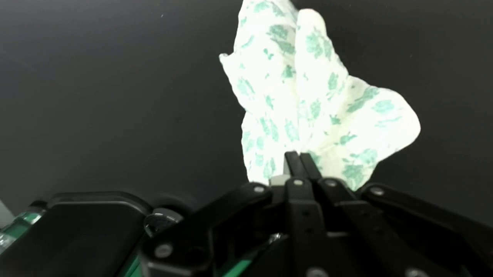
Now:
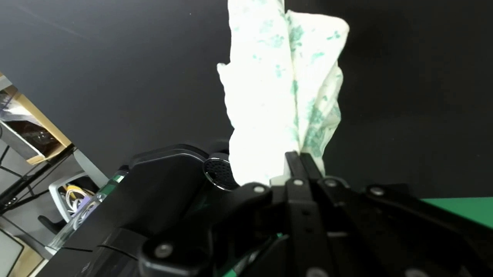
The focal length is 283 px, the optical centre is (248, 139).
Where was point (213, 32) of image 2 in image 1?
[191, 106]
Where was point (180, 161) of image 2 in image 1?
[119, 209]
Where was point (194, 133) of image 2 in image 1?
[141, 184]
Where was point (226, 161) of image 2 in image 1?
[171, 218]
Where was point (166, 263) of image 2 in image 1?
on the gripper
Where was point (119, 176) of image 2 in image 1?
[35, 216]
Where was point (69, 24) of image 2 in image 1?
[26, 54]
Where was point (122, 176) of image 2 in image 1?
[38, 216]
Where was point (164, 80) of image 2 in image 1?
[124, 132]
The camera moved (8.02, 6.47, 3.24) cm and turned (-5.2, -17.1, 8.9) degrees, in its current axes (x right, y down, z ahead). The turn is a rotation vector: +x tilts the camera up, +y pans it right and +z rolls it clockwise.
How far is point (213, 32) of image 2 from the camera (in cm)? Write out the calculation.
In image 1: (191, 106)
Lens distortion: small
Corrected for the turn = (191, 106) rotated by (5.2, 17.1, -8.9) degrees = (269, 83)
Shift in x = 269 - 213 = 56 px
Pixels from centre = 269 - 248 = 21 px
Depth = (focal length · move right - pixels from centre · move ahead) / shift = (283 · 8.02 - 21 · 3.24) / 56 = (2269.66 - 68.04) / 56 = 2201.62 / 56 = 39.3 cm
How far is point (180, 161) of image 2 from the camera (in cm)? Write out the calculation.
In image 1: (119, 209)
Lens distortion: small
Corrected for the turn = (119, 209) rotated by (5.2, 17.1, -8.9) degrees = (221, 189)
Shift in x = 221 - 180 = 41 px
Pixels from centre = 221 - 248 = -27 px
Depth = (focal length · move right - pixels from centre · move ahead) / shift = (283 · 8.02 - (-27) · 3.24) / 41 = (2269.66 - (-87.48)) / 41 = 2357.14 / 41 = 57.5 cm
